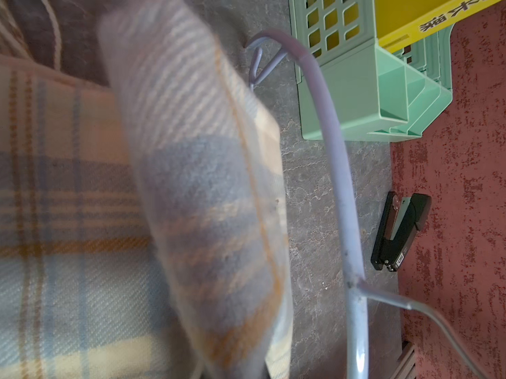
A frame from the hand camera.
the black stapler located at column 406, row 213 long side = 13.6 centimetres
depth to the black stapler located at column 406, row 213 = 41.0 centimetres
